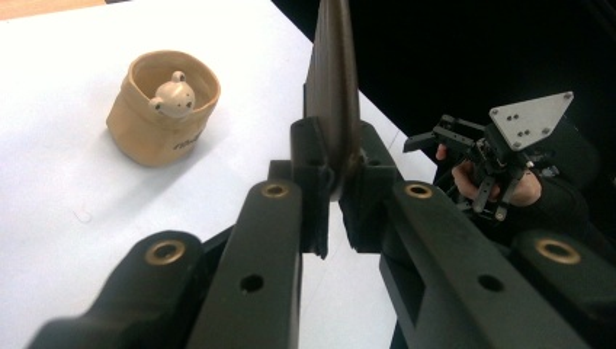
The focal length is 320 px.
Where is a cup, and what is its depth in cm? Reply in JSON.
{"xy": [161, 117], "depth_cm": 24.4}
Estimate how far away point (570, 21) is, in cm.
91.9
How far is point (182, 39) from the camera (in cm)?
40.0
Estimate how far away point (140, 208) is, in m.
0.274
